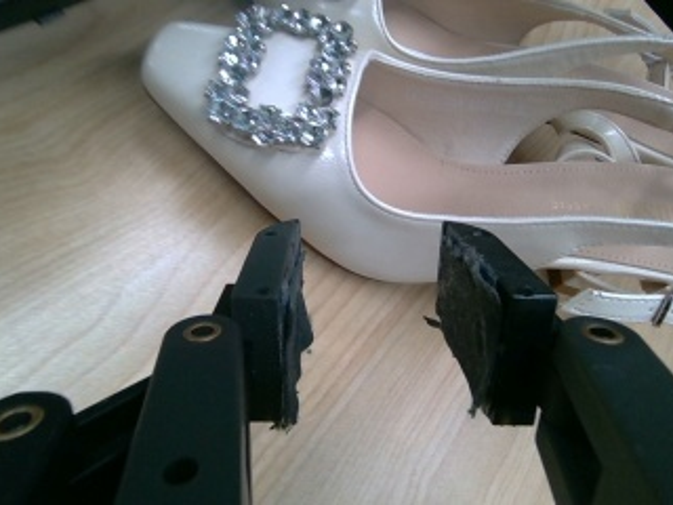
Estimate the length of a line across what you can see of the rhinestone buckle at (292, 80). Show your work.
Physical span ≈ 3.9 cm
Edges: (219, 61), (341, 93)
Span in pixels = sqrt((341 - 219)^2 + (93 - 61)^2) = 126 px
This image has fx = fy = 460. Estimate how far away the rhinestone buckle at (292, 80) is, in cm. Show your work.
Depth = focal length * physical span / span in pixels = 460 * 3.9 / 126 = 14.2 cm
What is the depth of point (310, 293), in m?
0.168
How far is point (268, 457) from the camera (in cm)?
14.2
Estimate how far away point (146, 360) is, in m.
0.138
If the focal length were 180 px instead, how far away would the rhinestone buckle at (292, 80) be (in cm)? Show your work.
Depth = focal length * physical span / span in pixels = 180 * 3.9 / 126 = 5.6 cm
